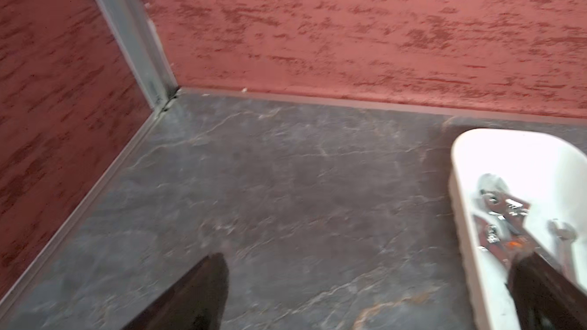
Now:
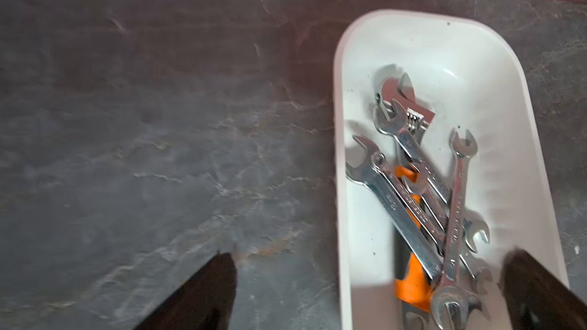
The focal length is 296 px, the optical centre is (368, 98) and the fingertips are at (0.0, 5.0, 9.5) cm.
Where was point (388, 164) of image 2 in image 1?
[500, 236]
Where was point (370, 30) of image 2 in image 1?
[469, 143]
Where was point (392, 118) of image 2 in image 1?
[496, 203]
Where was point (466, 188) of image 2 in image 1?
[576, 267]
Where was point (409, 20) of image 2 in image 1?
[494, 134]
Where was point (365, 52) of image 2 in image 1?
[467, 161]
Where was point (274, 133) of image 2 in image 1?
[412, 215]
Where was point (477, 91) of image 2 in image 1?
[562, 189]
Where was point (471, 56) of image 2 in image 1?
[548, 160]
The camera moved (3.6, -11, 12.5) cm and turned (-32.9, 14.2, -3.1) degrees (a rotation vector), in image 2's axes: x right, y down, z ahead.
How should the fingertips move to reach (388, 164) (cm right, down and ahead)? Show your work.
Match in image 1: (500, 236)
Lens distortion: small
Corrected for the turn = (500, 236) rotated by (32.9, -14.2, 3.1) degrees = (408, 57)
Parallax in y = 57 - 164 = -107 px
Pixels from centre = 57 - 98 = -41 px
Depth = (focal length × move down - pixels from centre × move ahead) / parallax = (296 × (-11) - (-41) × 12.5) / (-107) = (-3256 - (-512.5)) / (-107) = -2743.5 / (-107) = 25.6 cm
Right of the camera ≈ 1.7 cm
Down from the camera ≈ 5.3 cm
Offset = (right, down, depth) - fingertips = (1.7, 5.3, 25.6) - (0.0, 5.0, 9.5) = (1.7, 0.3, 16.1) cm
Would closing now pinch that exact spot? no
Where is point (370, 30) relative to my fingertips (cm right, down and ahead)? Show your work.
Match in image 1: (469, 143)
Lens distortion: small, but non-square pixels can throw off triangulation
Depth by eye ≈ 22.8 cm
Right of the camera ≈ 0.1 cm
Down from the camera ≈ -4.9 cm
Offset = (right, down, depth) - fingertips = (0.1, -4.9, 22.8) - (0.0, 5.0, 9.5) = (0.1, -9.9, 13.3) cm
Would closing now pinch that exact spot? no
